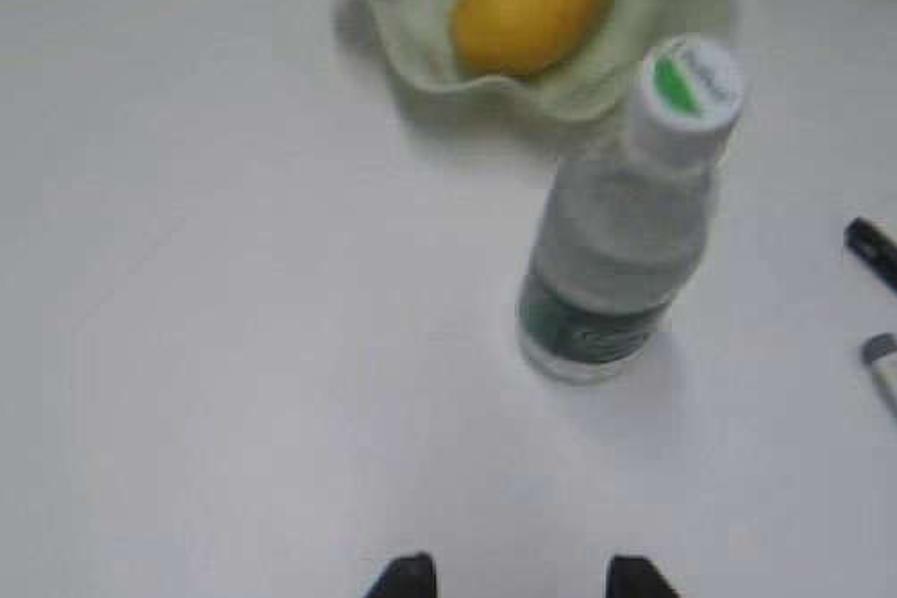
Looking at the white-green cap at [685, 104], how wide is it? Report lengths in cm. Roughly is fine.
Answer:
3
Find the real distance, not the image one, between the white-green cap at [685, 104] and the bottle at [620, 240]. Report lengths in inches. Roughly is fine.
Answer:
2
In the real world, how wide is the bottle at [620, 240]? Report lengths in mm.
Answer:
53
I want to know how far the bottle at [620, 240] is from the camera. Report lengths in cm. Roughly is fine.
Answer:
28
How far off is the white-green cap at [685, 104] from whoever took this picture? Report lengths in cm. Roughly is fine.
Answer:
24
